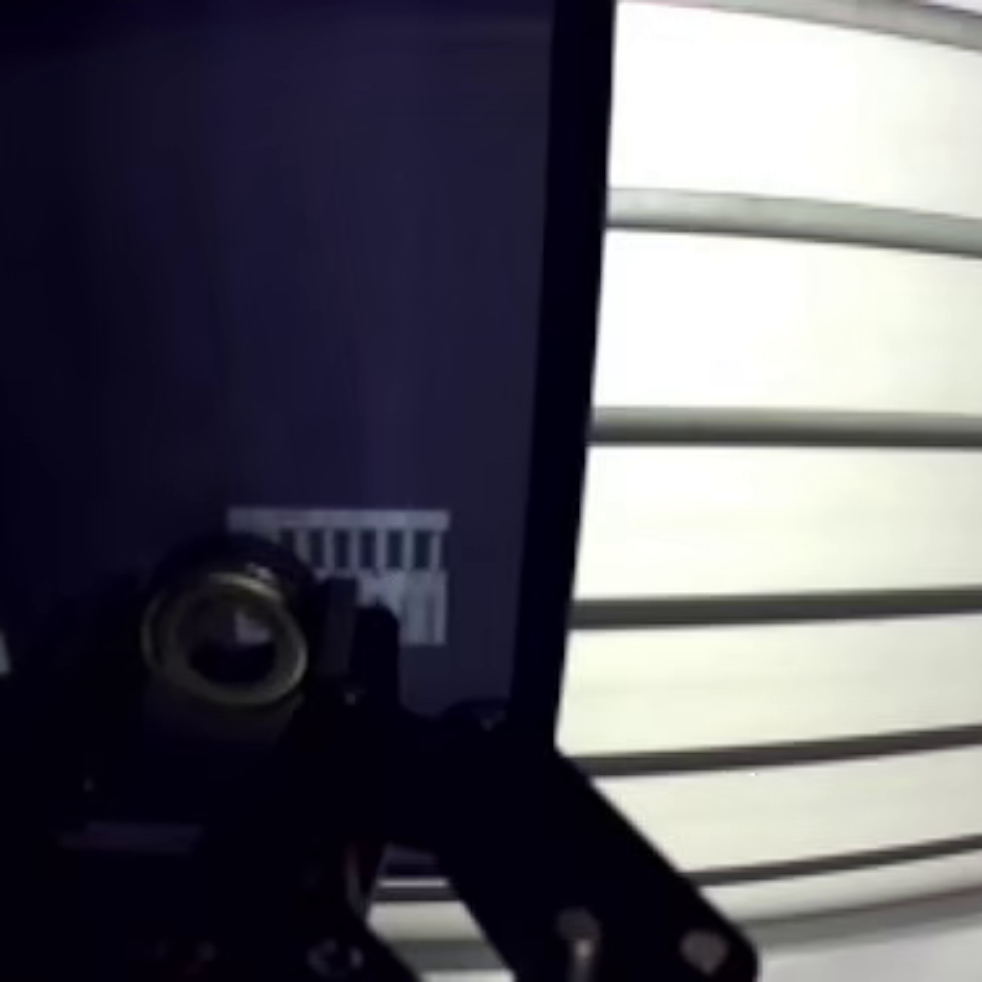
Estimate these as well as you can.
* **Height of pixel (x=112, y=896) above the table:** 14 cm
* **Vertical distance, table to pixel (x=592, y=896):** 14 cm
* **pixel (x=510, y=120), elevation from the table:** 0 cm
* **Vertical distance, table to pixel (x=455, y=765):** 11 cm
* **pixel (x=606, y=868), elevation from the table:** 13 cm
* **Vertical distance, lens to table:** 21 cm
